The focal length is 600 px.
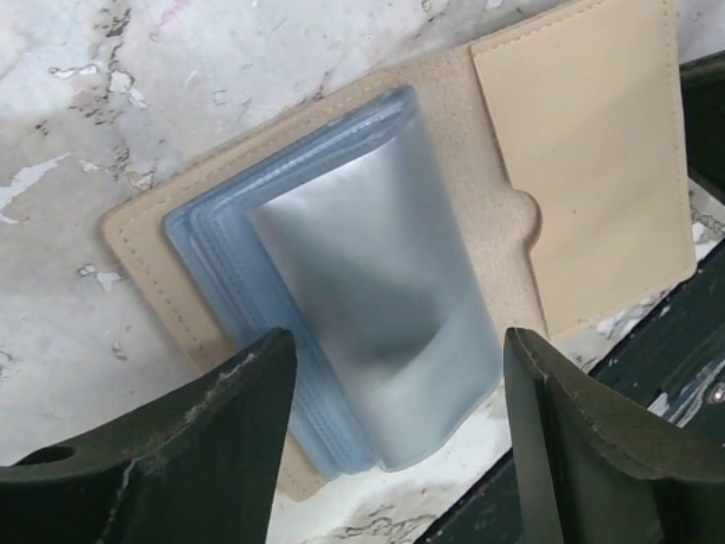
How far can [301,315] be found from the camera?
155 millimetres

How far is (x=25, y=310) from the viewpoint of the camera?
14.0 centimetres

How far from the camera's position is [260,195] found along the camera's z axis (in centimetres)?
14.1

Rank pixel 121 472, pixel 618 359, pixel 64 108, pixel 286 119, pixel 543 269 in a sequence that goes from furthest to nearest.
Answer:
pixel 618 359
pixel 543 269
pixel 286 119
pixel 64 108
pixel 121 472

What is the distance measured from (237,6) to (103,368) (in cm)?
9.0

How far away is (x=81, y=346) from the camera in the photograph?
148mm

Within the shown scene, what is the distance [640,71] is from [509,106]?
40mm

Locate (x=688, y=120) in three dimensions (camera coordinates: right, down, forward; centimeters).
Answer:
(10.0, -4.6, 17.3)

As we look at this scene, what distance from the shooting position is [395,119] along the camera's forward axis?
0.150 metres

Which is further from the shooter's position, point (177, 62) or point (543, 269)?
point (543, 269)

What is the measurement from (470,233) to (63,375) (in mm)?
111

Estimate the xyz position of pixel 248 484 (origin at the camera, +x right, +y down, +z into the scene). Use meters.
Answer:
(-0.020, 0.037, 0.109)

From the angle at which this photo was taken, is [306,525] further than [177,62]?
Yes

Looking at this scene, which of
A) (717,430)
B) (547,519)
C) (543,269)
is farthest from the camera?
(717,430)

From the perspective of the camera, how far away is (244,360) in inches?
4.72

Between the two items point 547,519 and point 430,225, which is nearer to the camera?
point 547,519

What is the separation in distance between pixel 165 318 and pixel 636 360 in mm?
201

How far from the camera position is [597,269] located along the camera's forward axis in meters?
0.188

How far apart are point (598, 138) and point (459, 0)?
0.055m

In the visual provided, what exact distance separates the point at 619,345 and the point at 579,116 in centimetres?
12.6

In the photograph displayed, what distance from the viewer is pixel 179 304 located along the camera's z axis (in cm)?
15.2

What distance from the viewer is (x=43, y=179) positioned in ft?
0.437

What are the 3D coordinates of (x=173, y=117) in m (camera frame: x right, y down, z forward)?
(-0.042, -0.035, 0.140)
